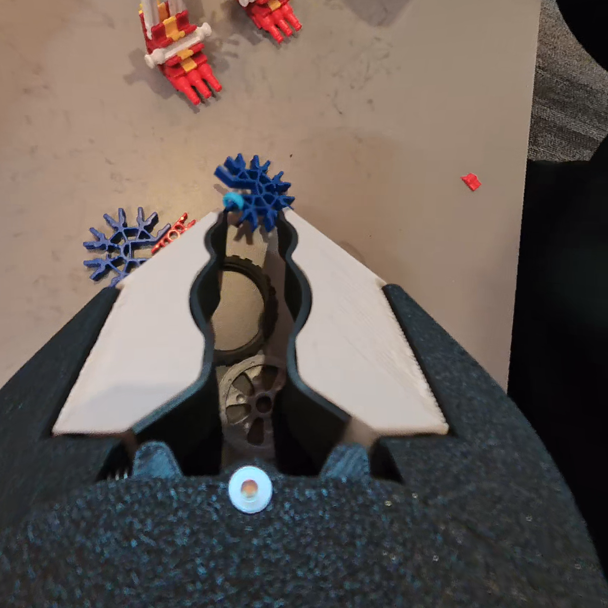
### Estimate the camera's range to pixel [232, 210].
6.2 inches

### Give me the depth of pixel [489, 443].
2.7 inches

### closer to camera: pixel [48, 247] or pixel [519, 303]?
pixel [48, 247]

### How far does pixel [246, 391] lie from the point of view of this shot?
6.2 inches

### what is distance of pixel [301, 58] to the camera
7.0 inches

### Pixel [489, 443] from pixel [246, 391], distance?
4.2 inches

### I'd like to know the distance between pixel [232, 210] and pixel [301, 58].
3.7 inches

